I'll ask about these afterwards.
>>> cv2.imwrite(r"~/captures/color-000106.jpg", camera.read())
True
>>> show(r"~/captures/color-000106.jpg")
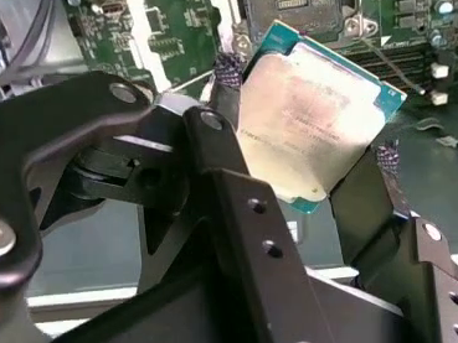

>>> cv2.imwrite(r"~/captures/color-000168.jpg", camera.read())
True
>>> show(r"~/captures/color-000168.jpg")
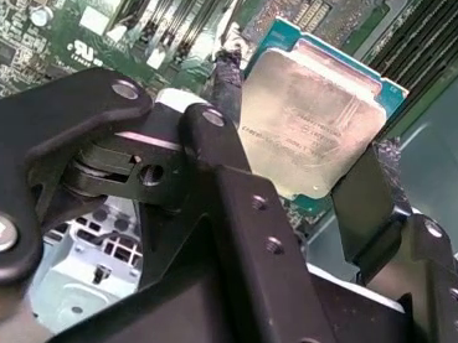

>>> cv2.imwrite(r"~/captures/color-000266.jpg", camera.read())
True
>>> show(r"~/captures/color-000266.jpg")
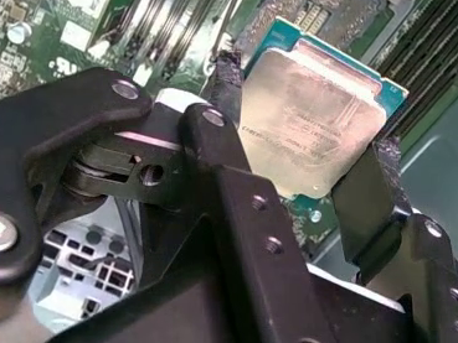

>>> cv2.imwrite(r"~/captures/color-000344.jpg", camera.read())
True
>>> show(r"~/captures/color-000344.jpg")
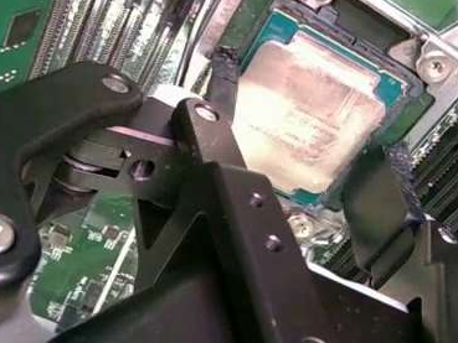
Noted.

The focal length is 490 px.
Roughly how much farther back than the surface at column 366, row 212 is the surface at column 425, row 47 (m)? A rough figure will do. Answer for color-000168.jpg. 0.13m
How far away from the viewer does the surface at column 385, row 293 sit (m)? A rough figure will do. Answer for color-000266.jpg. 0.11m
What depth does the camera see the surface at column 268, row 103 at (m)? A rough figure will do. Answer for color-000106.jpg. 0.14m
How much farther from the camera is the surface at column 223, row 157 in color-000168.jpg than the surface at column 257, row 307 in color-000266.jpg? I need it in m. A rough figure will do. 0.03m
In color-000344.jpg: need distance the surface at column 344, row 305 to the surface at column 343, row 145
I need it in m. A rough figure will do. 0.07m
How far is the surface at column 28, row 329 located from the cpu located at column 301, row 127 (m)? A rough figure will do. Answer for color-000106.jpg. 0.10m
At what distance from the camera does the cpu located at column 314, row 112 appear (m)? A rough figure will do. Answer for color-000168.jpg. 0.14m
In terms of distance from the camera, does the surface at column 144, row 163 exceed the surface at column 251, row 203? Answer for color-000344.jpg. yep
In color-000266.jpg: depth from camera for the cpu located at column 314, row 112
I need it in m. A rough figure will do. 0.14m
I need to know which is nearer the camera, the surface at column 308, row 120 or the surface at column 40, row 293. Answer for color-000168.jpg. the surface at column 308, row 120
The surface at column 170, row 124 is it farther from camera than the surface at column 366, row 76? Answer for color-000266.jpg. nope
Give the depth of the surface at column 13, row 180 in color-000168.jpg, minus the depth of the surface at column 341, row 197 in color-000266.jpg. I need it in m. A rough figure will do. -0.08m
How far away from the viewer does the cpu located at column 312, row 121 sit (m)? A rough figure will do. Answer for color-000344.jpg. 0.15m
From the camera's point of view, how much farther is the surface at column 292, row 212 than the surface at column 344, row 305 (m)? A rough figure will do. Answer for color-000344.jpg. 0.08m
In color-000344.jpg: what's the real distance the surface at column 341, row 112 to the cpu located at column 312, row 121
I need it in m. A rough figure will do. 0.01m
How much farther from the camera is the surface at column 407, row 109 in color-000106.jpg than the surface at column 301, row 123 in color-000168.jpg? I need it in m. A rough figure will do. 0.19m
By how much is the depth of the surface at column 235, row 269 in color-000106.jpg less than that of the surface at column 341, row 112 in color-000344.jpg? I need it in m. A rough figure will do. 0.07m
